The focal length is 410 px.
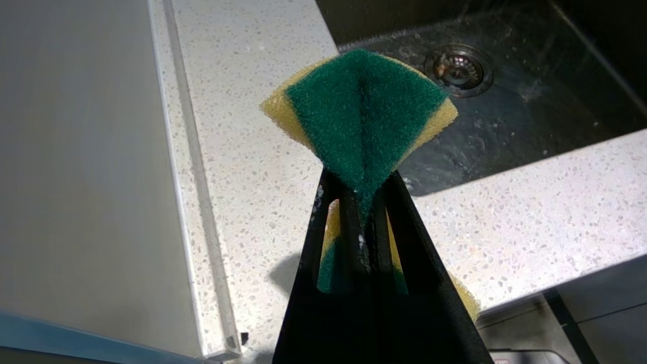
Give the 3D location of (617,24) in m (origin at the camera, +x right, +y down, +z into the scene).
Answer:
(0.487, -0.261, 0.670)

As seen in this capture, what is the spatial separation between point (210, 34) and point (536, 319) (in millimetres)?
1013

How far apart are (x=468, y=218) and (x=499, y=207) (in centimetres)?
2.9

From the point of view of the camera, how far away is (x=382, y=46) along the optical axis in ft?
2.352

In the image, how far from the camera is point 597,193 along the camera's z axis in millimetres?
334

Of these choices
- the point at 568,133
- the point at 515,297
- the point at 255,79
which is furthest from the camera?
the point at 568,133

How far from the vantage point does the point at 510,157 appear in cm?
61.7

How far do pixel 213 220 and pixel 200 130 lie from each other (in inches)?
3.82

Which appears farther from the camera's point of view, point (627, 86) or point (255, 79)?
point (627, 86)

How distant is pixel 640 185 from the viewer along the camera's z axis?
338 millimetres

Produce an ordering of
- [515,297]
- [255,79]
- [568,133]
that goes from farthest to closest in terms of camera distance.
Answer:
1. [568,133]
2. [255,79]
3. [515,297]

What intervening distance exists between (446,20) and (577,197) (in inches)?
20.05

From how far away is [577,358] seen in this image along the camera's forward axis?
3.128ft

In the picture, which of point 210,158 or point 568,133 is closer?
point 210,158

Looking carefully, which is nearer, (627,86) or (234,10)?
(234,10)

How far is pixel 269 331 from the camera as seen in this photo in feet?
0.953

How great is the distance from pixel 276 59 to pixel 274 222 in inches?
7.20

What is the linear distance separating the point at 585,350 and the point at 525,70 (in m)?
0.694

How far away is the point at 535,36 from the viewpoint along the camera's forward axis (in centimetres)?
73.2

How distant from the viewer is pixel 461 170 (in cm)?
60.5

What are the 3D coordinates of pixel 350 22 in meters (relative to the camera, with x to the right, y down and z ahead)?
(0.046, -0.268, 0.686)

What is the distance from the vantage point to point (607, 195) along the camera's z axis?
1.093 feet

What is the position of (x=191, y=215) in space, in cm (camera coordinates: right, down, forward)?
(-9.5, 2.4, 29.3)
